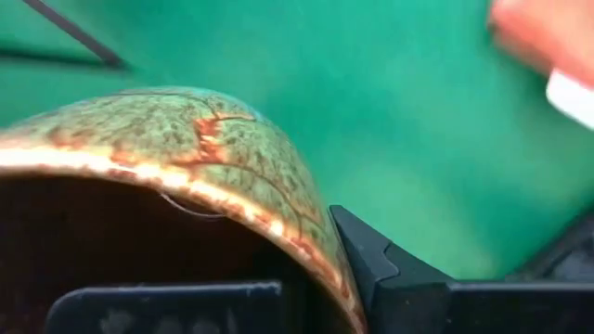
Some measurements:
Operator: Please tell me the depth of point <400, 96> as seen from the camera.
Robot: about 10.2 inches
Operator: Camera-wise, point <235, 66> or point <365, 226>, which is closer?
Robot: point <365, 226>
Operator: camera to point <380, 13> distance pls
Robot: about 9.7 inches
Operator: In three-dimensional space, how far apart are point <380, 13> and point <276, 203>?
Robot: about 9.4 inches
Operator: Pick the farther one: point <276, 203> or point <224, 30>.
Robot: point <224, 30>
Operator: What's the z-distance of point <217, 192> from the camera?
Robot: about 2.2 inches
Operator: From point <217, 192>, how far is point <224, 30>?
Robot: about 10.0 inches
